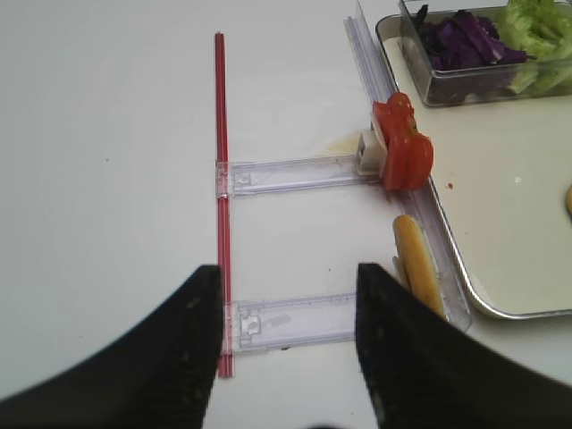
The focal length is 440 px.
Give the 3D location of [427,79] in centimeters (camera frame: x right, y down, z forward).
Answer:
(14.1, -11.4, 44.2)

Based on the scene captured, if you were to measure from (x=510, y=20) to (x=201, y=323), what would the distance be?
0.509 m

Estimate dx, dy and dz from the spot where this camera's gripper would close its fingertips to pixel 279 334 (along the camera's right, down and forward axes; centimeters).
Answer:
(-0.7, 7.9, 21.2)

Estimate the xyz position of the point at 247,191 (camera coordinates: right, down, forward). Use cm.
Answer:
(-3.7, -0.2, 40.8)

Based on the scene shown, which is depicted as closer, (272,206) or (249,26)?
(272,206)

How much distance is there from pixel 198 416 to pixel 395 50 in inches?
19.34

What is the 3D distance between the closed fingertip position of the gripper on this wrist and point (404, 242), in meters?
0.168

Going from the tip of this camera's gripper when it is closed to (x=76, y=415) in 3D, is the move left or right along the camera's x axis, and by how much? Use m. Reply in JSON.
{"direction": "left", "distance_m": 0.027}

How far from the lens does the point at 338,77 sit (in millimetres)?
493

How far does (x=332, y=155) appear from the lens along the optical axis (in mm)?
430

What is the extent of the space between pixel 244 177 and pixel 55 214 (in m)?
0.172

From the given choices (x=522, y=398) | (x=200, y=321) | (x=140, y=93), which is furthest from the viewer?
(x=140, y=93)

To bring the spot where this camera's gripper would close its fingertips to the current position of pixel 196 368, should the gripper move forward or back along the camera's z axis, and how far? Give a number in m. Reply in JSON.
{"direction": "back", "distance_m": 0.030}

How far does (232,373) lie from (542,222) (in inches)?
11.33

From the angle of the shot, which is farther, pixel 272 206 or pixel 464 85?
pixel 464 85

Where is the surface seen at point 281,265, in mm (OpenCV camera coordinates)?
(-4, 60, 365)

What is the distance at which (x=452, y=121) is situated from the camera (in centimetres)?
45.1

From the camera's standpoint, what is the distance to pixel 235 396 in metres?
0.310

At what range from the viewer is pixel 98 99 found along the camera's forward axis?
0.480 meters

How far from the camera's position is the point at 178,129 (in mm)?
454

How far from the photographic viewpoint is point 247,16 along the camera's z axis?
1.837 ft

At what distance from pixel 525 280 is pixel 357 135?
0.648 feet

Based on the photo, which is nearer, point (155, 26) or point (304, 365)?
point (304, 365)

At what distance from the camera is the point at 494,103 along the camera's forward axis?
463 mm

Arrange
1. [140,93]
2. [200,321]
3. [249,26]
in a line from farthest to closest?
[249,26]
[140,93]
[200,321]

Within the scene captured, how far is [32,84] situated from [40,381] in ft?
1.088

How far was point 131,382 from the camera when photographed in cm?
6.4
